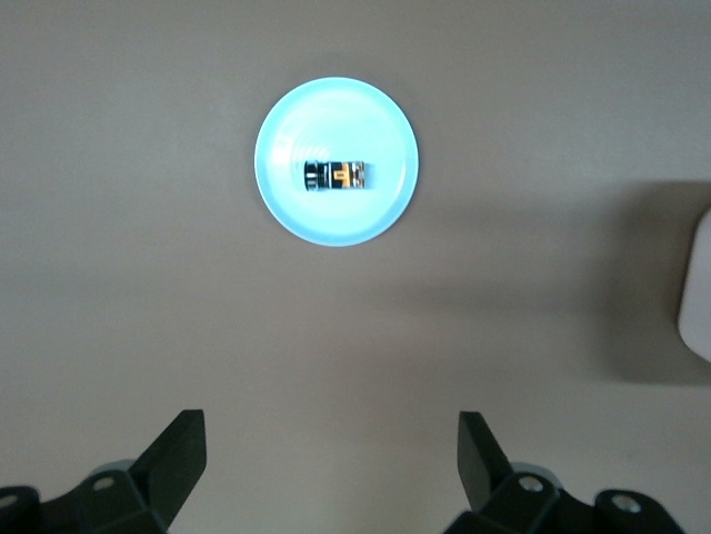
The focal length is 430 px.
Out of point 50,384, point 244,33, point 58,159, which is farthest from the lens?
point 50,384

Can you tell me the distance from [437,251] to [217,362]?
0.315 meters

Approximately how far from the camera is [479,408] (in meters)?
0.566

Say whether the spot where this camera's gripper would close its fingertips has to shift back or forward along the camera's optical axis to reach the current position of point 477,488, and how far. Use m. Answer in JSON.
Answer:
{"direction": "back", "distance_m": 0.038}

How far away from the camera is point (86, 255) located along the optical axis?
0.531 m

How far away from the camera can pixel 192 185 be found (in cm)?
51.1

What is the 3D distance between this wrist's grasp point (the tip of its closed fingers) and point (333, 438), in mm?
446

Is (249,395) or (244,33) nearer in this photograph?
(244,33)

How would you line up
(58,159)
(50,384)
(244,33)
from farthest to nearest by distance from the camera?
(50,384) → (58,159) → (244,33)

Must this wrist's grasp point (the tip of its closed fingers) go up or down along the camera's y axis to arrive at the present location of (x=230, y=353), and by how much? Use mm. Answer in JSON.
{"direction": "down", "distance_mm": 43}

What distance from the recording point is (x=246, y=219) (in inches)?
20.43

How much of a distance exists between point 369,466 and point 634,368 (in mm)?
372

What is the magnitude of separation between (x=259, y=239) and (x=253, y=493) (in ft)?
1.174

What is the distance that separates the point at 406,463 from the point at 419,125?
438mm

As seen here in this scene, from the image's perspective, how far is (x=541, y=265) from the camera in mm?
524

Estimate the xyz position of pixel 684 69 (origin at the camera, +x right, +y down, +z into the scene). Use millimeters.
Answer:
(362, -224, 475)

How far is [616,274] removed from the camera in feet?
1.722

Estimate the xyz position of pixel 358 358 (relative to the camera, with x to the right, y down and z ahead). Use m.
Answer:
(-0.001, 0.112, 0.554)

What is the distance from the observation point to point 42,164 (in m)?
0.509

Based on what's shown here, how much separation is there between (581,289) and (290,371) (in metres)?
0.380

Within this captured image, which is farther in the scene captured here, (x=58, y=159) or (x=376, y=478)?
(x=376, y=478)

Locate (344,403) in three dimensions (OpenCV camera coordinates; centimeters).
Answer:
(-1.9, 17.3, 56.7)

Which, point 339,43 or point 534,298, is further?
point 534,298

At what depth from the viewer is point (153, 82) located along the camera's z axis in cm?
48.7

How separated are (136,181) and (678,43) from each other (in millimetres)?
634

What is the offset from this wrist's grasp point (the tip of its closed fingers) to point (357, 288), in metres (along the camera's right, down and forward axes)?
(0.008, -0.041, 0.371)

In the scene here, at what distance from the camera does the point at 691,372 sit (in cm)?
55.0
